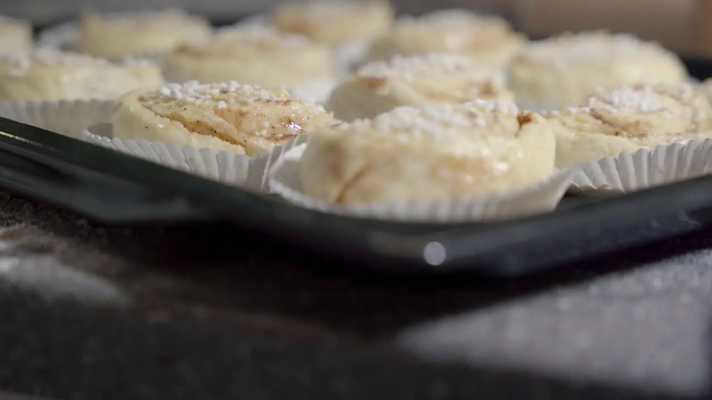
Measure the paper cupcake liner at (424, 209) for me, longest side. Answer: At its longest, the paper cupcake liner at (424, 209) measures roughly 9.0 centimetres.
